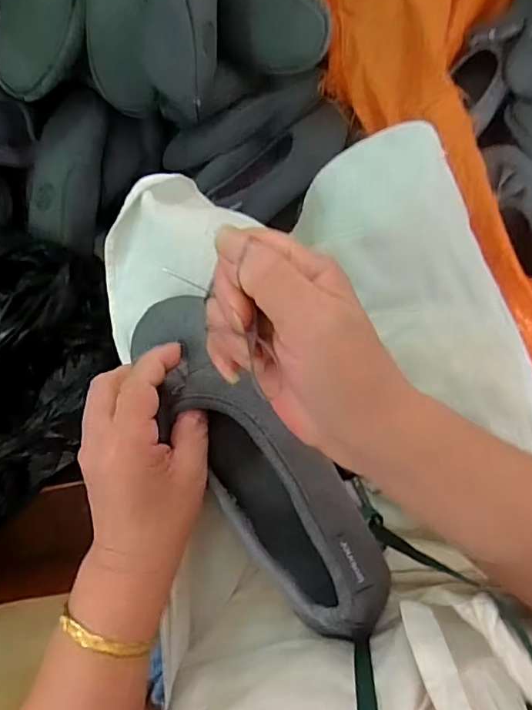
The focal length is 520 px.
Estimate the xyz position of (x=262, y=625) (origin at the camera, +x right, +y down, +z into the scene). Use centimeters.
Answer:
(-0.3, 17.9, 34.9)

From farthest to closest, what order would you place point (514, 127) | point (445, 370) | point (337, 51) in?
point (514, 127) → point (337, 51) → point (445, 370)

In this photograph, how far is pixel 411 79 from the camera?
1.981 feet

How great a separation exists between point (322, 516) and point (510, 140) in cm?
62.7

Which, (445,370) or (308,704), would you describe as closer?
(308,704)

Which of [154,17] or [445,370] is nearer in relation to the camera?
[445,370]

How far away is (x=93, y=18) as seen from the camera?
23.12 inches

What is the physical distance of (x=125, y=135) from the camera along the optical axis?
2.333 feet

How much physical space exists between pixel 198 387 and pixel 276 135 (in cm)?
46.9

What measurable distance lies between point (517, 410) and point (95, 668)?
32.8cm

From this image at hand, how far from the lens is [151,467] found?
298 mm

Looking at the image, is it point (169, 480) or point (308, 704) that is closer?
point (308, 704)

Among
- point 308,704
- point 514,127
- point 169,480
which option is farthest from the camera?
point 514,127

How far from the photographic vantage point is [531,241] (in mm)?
724

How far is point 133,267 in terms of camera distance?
399mm

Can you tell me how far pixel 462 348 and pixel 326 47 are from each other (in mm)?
445

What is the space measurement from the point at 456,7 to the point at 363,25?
190 mm

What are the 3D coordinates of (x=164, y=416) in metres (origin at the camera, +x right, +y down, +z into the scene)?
(-0.065, 0.039, 0.332)

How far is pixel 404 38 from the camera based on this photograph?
24.25 inches

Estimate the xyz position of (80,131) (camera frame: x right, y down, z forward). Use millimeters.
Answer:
(-237, -286, 663)

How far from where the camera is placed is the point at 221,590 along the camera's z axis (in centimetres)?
37.7

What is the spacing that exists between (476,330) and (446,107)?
12.97 inches

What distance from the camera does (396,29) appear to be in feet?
2.042
